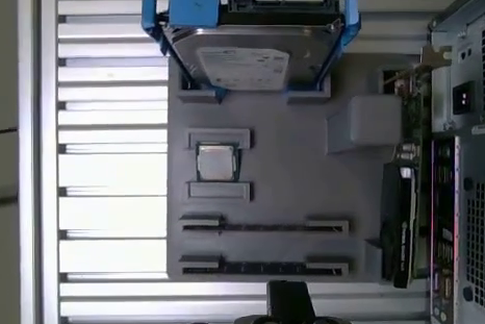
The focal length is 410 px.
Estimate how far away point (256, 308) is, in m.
0.374
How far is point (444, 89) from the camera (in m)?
0.363
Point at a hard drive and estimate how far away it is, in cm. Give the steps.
Position in the image: (245, 43)
Opposite edges: (159, 42), (343, 49)
Apparent span = √((343 − 159)² + (49 − 42)²) = 184 px
True span ≈ 10.9 cm
Distance = focal length × true span ÷ apparent span = 410 × 10.9 ÷ 184 = 24.3 cm
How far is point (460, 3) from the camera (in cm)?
31.0
